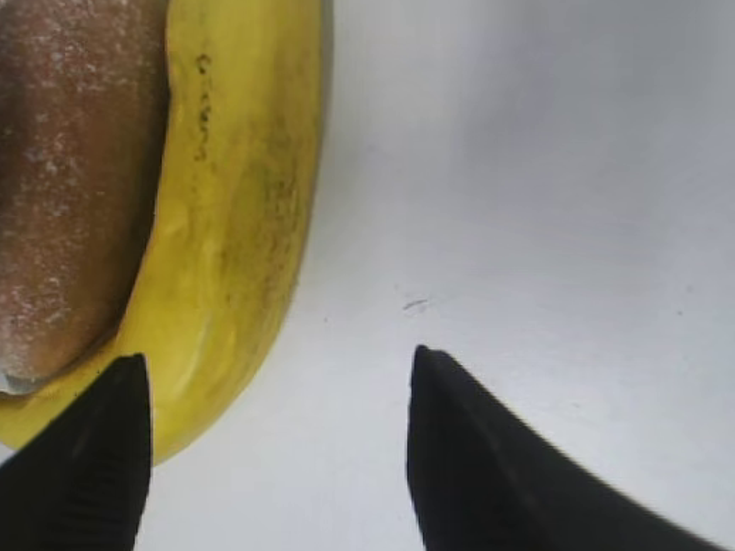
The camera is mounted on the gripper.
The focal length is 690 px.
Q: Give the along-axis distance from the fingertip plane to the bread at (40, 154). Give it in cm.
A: 4.9 centimeters
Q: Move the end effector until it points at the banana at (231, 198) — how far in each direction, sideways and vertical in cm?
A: Left 0.9 centimeters, up 1.9 centimeters
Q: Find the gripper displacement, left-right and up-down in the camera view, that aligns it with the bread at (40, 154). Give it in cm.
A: Left 5.1 centimeters, up 3.1 centimeters
